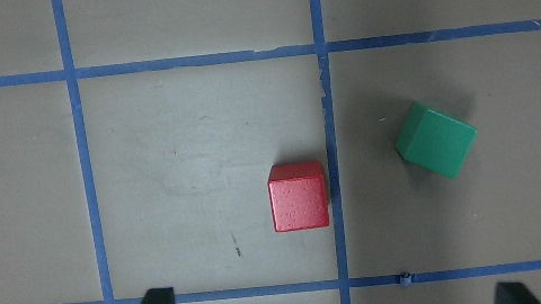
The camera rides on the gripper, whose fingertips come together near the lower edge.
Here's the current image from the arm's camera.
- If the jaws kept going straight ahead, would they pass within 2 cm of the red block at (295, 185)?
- no
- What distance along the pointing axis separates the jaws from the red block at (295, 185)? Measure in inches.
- Around 11.6 in forward.
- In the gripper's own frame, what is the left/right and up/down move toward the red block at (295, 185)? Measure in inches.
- It's 0.3 in left and 1.6 in down.
